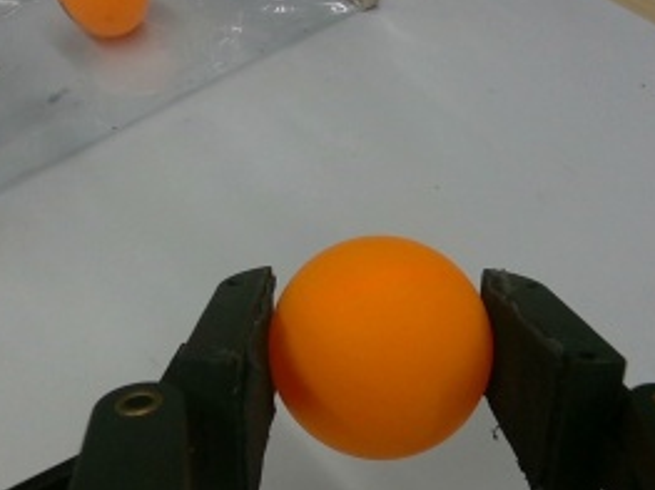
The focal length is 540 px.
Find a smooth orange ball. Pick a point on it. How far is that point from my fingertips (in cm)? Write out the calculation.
Where the fingertips would meet: pixel (375, 311), depth: about 11.2 cm
Smooth orange ball: pixel (379, 339), depth: about 7.7 cm
Ahead = object depth - fingertip depth = 7.7 - 11.2 = -3.5 cm
Right of the fingertips: about -0.2 cm
Down from the fingertips: about 0.2 cm
Total distance = sqrt(ahead^2 + right^2 + down^2) = sqrt((-3.5)^2 + (-0.2)^2 + 0.2^2) = 3.5 cm
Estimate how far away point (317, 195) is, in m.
0.214
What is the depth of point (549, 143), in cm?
23.5
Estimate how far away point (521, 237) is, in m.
0.207
